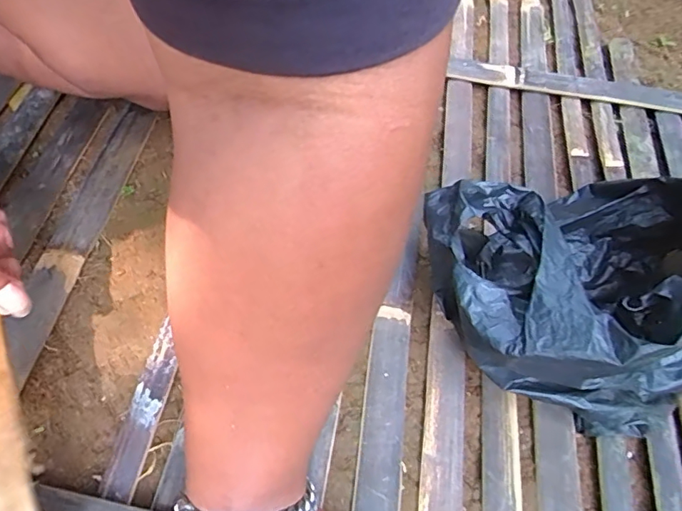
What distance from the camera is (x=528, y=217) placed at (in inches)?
13.00

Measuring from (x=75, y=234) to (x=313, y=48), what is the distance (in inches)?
13.18

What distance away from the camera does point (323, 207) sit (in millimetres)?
138

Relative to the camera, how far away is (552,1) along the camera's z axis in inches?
25.67

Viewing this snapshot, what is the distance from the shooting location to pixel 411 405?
1.144 feet

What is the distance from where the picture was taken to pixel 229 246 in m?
0.153

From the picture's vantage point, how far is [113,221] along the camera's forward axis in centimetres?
40.5

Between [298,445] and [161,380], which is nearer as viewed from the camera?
[298,445]

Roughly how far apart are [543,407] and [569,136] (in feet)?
0.910

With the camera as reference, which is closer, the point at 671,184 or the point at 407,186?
the point at 407,186

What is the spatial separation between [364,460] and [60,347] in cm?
22.2

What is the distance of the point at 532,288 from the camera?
0.960 ft

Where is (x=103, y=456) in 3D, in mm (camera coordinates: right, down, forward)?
(-150, 126, 307)

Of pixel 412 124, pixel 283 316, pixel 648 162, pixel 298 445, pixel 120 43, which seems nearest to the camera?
pixel 412 124

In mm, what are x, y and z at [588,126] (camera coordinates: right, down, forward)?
(247, -130, 523)

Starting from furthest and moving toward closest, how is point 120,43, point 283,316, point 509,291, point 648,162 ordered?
1. point 648,162
2. point 120,43
3. point 509,291
4. point 283,316

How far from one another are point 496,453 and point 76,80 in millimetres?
403

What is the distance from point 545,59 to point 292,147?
534 millimetres

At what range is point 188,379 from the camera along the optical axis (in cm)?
20.6

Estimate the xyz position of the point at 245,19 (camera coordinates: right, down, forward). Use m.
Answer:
(-0.022, -0.054, 0.113)

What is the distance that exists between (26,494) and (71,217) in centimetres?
22.1

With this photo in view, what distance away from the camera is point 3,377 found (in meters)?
0.257
